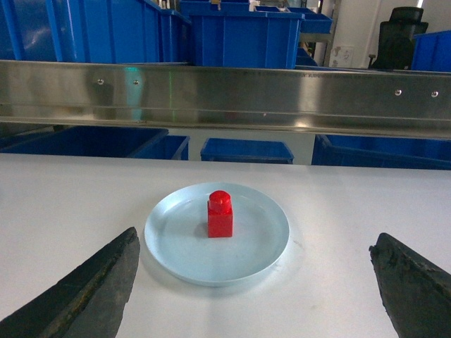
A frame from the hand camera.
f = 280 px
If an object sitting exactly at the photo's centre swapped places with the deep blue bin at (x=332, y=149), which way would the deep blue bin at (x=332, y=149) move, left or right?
left
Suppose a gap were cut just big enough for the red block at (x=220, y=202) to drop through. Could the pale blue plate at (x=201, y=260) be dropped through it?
no
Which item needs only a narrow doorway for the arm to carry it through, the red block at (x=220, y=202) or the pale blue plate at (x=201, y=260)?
the red block
